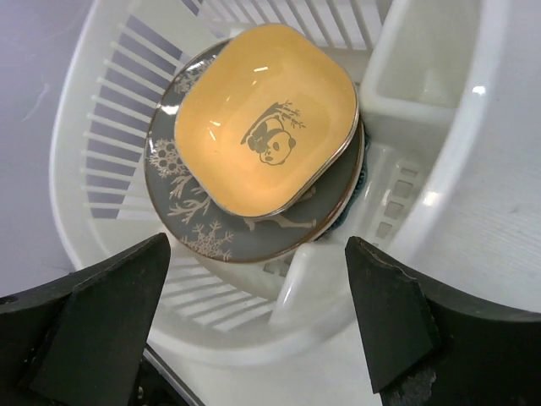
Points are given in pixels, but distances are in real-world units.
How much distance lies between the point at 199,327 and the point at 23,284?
42.4 centimetres

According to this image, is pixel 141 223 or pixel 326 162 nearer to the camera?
pixel 326 162

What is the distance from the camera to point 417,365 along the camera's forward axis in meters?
0.079

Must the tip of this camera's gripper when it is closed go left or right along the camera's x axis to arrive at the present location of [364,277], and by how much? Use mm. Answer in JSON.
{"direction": "right", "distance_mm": 41}

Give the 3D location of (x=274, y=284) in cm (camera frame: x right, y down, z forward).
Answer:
(0.4, 8.6, 37.2)

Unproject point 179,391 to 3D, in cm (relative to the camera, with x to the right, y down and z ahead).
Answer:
(-11.7, 23.4, 42.0)

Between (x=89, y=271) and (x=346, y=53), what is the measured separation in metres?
0.330

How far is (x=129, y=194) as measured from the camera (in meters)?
0.432

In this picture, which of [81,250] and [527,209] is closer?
[527,209]

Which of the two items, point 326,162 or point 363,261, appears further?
point 326,162

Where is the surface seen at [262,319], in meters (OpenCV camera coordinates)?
(-0.007, 0.093, 0.276)

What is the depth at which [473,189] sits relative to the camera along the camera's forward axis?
288mm

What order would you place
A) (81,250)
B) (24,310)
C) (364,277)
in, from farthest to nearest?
(81,250) > (364,277) > (24,310)

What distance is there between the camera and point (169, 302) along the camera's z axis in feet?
0.977

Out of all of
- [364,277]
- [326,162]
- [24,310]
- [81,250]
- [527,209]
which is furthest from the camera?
[81,250]

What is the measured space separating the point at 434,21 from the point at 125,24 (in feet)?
1.082

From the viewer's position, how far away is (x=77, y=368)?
8.0 centimetres

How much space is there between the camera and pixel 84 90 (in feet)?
1.233

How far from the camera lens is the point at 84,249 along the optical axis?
0.326 m

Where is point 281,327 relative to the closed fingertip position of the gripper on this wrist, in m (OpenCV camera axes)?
(0.014, 0.068, 0.085)

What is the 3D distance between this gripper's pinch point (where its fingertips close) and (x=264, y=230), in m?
0.134

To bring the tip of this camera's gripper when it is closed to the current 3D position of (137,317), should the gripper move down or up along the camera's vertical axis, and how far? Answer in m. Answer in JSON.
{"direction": "down", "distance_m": 0.022}

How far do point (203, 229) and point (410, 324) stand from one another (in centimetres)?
24.1

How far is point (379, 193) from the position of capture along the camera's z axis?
0.312 meters

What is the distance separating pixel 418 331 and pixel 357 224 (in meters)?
0.236

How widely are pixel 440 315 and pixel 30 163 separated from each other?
1.783ft

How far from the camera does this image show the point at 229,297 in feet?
1.122
